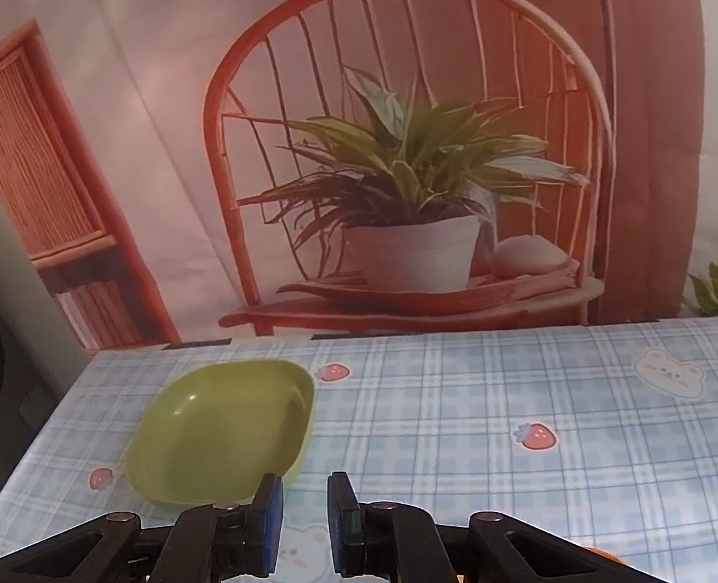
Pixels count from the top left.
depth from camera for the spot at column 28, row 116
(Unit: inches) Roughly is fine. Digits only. 18
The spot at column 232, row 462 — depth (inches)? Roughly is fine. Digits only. 14
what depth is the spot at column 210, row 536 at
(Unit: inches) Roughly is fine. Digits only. 3
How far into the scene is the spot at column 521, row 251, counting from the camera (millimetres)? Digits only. 509
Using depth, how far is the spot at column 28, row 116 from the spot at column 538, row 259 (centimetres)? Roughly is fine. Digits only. 61
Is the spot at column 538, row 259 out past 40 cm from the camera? yes
